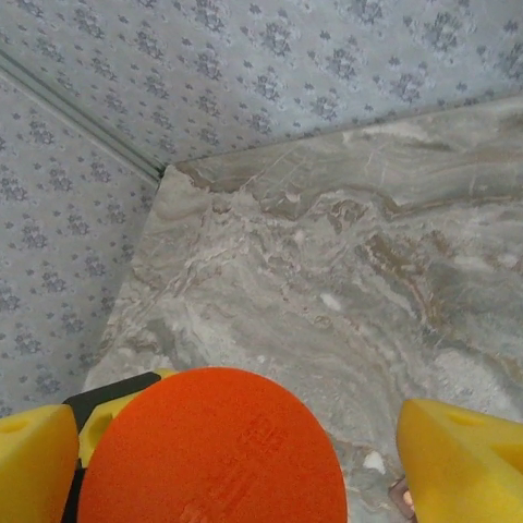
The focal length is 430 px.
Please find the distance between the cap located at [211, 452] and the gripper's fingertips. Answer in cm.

1.7

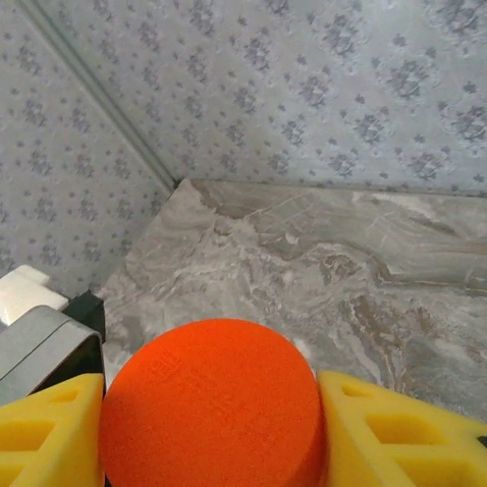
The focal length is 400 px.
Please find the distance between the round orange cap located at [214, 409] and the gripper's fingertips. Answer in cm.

1.0

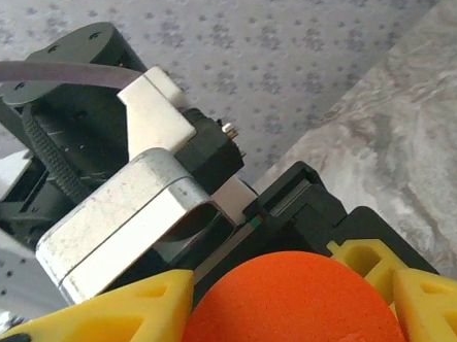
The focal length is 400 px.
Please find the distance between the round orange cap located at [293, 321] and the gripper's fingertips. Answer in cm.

1.5

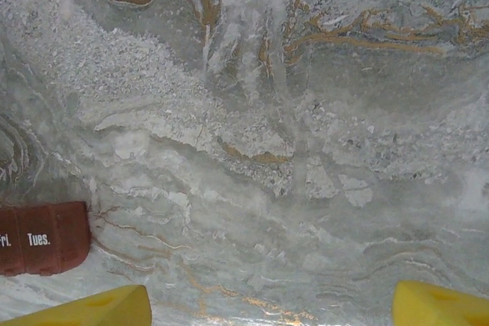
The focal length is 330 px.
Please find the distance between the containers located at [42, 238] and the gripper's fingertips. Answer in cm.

15.1

